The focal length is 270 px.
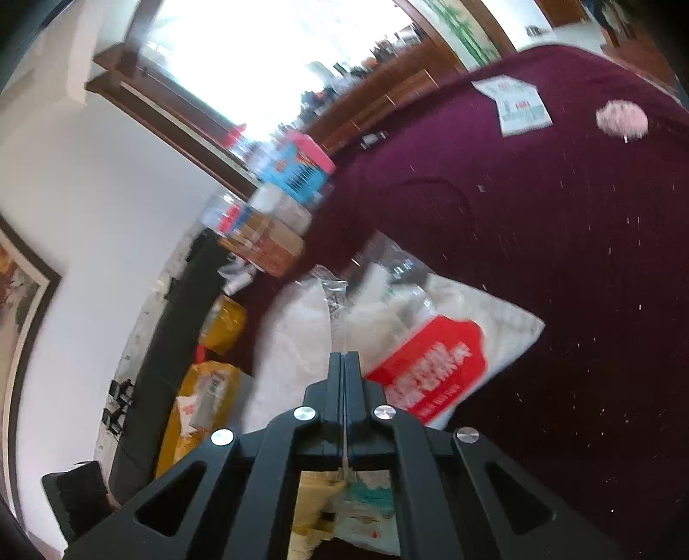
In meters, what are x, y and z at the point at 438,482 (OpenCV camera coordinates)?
(0.022, 0.045, 0.047)

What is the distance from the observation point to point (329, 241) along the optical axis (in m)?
0.374

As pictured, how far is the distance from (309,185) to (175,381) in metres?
1.164

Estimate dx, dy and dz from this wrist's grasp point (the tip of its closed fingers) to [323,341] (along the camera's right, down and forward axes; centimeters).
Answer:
(-1.3, -0.7, 1.9)

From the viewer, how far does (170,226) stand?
1395mm

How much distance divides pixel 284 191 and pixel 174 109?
1440mm

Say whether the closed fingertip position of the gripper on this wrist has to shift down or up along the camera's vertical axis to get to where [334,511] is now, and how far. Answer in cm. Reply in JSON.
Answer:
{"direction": "down", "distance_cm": 9.6}

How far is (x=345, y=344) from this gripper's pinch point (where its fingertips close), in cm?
1.4

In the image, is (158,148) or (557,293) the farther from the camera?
(158,148)

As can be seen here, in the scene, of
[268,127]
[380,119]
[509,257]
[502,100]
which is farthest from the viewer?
[380,119]

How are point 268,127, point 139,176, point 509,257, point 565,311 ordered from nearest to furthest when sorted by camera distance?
1. point 565,311
2. point 509,257
3. point 268,127
4. point 139,176

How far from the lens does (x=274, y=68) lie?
1001mm

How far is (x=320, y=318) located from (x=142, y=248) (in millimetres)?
1654

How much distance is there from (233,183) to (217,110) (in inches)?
20.96

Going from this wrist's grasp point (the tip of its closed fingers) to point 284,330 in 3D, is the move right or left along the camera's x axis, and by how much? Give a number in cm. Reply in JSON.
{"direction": "left", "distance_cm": 3.9}

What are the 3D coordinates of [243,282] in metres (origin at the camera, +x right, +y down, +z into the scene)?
(-0.215, -0.014, 0.544)

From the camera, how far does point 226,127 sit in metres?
1.307

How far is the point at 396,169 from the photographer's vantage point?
0.354 meters

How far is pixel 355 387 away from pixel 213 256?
1.541 m

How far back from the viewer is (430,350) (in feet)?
0.391

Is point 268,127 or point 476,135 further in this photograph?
point 268,127

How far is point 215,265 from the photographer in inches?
55.00

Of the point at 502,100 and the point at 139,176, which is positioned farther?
the point at 139,176

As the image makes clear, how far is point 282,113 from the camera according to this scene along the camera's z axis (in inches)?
48.94

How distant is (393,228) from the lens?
27.9cm

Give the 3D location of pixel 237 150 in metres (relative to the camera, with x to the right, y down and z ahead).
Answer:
(-0.206, -0.271, 0.437)

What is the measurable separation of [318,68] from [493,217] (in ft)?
4.236
